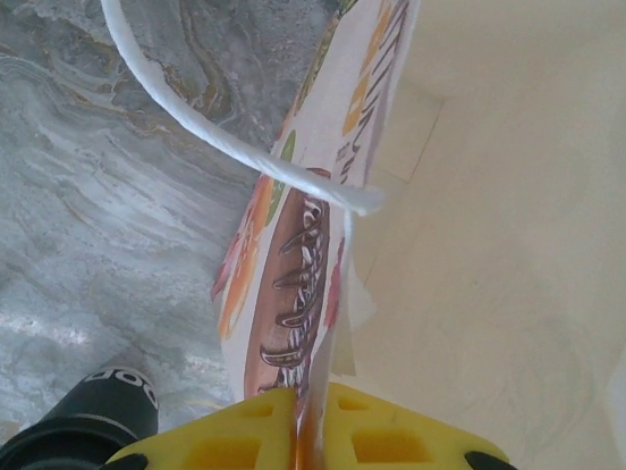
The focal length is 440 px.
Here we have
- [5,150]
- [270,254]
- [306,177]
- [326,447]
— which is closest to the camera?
[326,447]

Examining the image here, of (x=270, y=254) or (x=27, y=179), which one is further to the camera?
(x=27, y=179)

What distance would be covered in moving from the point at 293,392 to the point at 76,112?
29.3cm

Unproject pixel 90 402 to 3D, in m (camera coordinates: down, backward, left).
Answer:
(0.098, -0.253, 0.130)

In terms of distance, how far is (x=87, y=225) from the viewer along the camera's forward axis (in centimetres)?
31.3

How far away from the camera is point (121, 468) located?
6.0cm

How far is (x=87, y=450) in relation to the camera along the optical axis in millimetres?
216

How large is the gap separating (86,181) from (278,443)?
11.65 inches

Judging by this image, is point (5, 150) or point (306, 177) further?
point (5, 150)

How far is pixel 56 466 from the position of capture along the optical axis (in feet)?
0.69

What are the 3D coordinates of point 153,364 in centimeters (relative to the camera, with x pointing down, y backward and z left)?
(9.9, -33.4, 12.2)

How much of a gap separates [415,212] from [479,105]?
9.2 centimetres

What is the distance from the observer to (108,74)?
304mm

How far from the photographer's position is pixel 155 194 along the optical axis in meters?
0.32

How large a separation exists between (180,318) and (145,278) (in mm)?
40

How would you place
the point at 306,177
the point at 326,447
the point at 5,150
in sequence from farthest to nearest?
1. the point at 5,150
2. the point at 306,177
3. the point at 326,447

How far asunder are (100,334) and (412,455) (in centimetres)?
30.8

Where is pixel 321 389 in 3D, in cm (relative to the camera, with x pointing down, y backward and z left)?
(2.8, -7.9, -0.1)

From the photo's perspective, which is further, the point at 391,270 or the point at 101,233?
the point at 391,270

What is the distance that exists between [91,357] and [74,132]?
6.45 inches

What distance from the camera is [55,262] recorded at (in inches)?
12.24

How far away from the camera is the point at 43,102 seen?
0.30 metres

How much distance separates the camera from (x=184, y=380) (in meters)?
0.34
